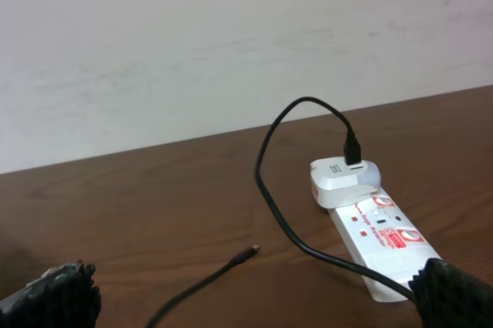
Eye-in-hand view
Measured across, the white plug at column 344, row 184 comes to 7 centimetres.
